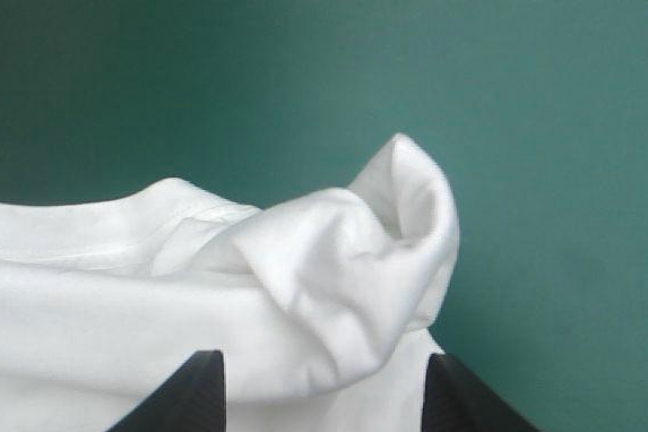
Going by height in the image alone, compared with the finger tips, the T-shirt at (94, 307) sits higher.
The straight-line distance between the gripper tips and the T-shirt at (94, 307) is 77 mm.
